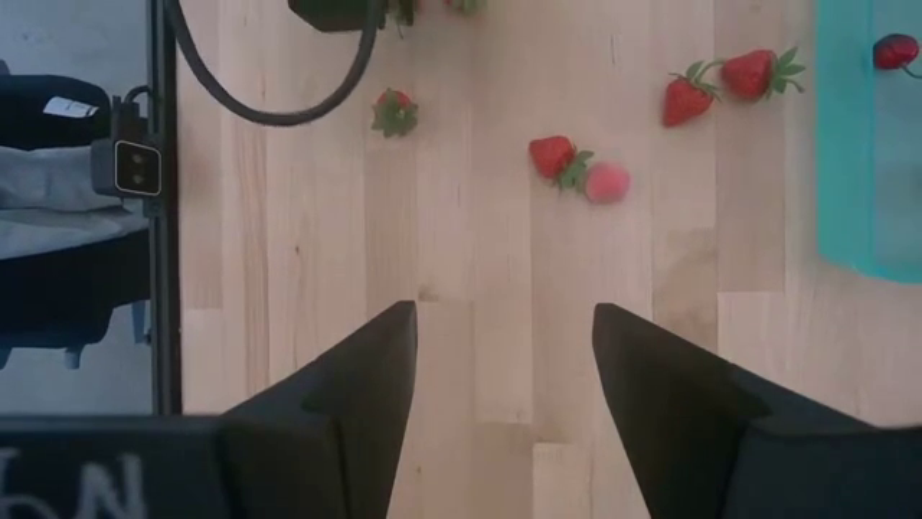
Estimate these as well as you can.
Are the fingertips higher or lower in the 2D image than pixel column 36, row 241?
In the 2D image, the fingertips appear lower than pixel column 36, row 241.
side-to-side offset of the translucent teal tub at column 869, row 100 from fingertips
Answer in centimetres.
Roughly 28.2 centimeters right for the translucent teal tub at column 869, row 100.
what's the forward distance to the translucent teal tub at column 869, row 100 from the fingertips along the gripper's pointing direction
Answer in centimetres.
25.5 centimeters or so.
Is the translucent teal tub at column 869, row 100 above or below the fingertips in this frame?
The translucent teal tub at column 869, row 100 appears above the fingertips in the frame.
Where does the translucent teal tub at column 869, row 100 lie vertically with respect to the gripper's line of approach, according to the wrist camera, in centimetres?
Shift 4.6 centimeters up to line up.
